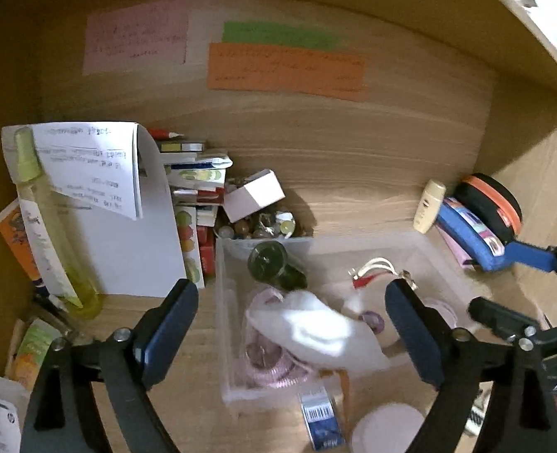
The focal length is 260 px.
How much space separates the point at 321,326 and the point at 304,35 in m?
0.320

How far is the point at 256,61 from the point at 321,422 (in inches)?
15.27

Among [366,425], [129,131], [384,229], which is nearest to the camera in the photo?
[129,131]

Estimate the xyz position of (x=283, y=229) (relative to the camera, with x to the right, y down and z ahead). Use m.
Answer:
(0.007, 0.004, 0.318)

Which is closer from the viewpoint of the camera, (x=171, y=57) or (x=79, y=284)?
(x=79, y=284)

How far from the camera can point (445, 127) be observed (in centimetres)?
35.8

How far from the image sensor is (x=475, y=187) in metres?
0.362

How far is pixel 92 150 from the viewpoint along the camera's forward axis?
0.139m

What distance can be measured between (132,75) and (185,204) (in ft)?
0.616

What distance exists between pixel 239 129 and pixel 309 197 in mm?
150

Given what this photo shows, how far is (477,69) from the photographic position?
0.958ft

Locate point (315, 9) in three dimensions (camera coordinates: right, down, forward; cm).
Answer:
(4.2, -27.0, 23.2)

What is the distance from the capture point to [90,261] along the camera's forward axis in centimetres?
23.5

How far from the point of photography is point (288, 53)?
265mm

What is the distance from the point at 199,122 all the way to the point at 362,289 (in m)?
0.274

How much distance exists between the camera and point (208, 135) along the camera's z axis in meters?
0.309

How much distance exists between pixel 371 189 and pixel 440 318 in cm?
35.8

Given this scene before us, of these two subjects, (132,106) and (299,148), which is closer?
(132,106)

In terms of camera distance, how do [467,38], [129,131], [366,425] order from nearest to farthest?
[129,131] < [366,425] < [467,38]

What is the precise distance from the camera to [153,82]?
25.3cm

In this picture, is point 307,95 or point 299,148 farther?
point 299,148

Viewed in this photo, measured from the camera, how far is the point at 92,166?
14.6 cm

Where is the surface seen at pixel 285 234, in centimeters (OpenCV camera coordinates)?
(0.9, 0.9, 31.6)
